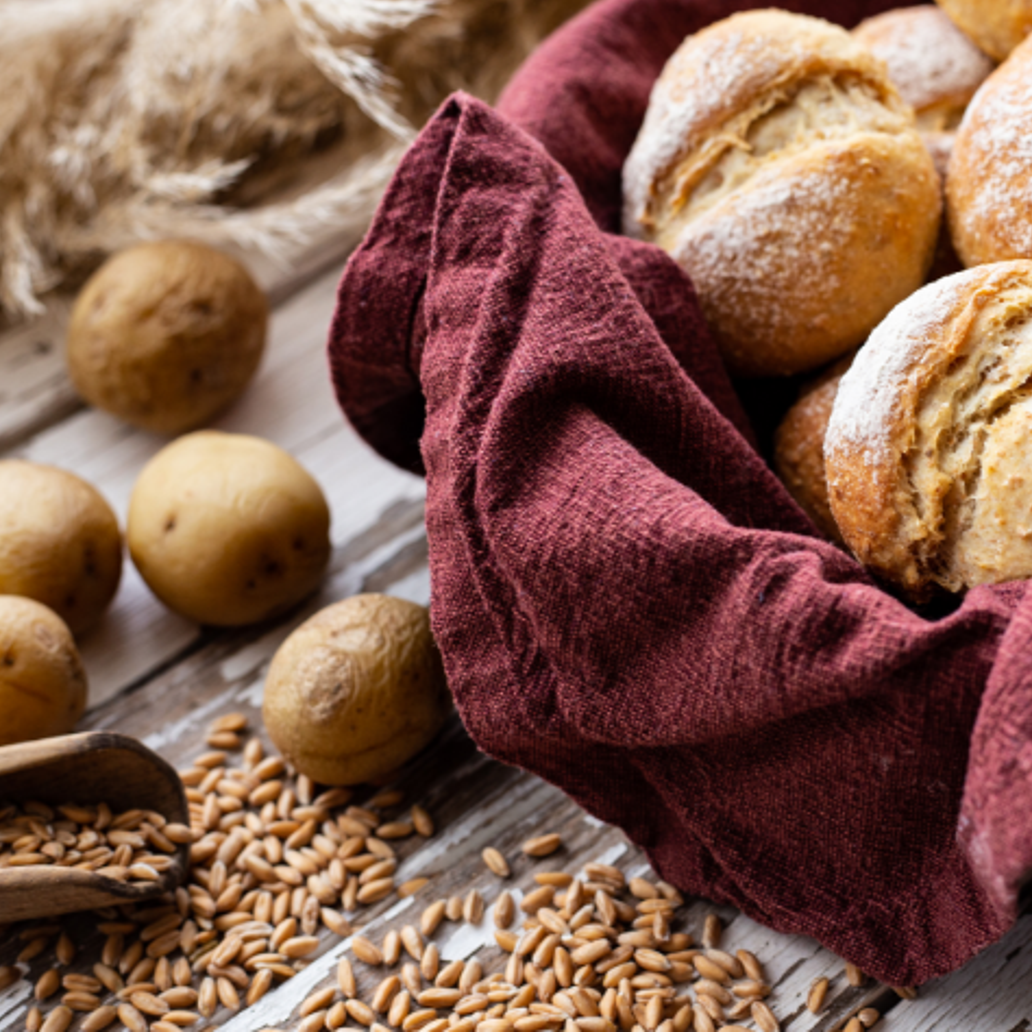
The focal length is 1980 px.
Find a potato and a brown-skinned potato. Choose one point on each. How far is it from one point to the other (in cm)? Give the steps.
Potato: at (227, 527), depth ≈ 44.6 cm
Brown-skinned potato: at (355, 691), depth ≈ 41.5 cm
Difference across the image ≈ 4.8 cm
Depth difference = 44.6 - 41.5 = 3.1 cm
Straight-line distance = √(difference across the image² + depth difference²) = √(4.8² + 3.1²) = 5.7 cm
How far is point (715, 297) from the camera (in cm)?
41.7
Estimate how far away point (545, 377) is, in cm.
37.5
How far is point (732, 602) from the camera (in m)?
0.354
